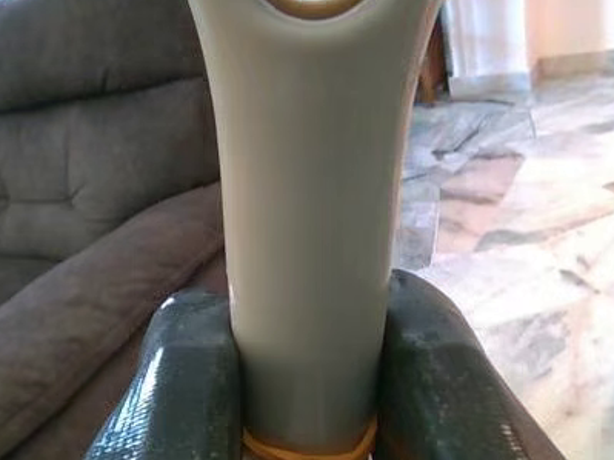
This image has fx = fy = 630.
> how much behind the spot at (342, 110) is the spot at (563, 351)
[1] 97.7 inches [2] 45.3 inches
[2] 45.3 inches
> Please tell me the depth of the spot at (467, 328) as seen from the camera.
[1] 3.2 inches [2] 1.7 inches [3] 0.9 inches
[1] 3.2 inches
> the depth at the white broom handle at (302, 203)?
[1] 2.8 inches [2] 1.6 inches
[1] 2.8 inches
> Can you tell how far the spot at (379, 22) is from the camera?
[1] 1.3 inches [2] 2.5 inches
[2] 2.5 inches
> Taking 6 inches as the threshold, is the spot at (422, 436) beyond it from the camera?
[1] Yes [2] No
[2] No
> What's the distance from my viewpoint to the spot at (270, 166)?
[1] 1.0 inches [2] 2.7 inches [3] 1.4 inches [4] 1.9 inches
[2] 2.7 inches
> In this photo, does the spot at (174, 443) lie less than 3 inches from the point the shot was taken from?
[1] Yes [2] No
[1] Yes
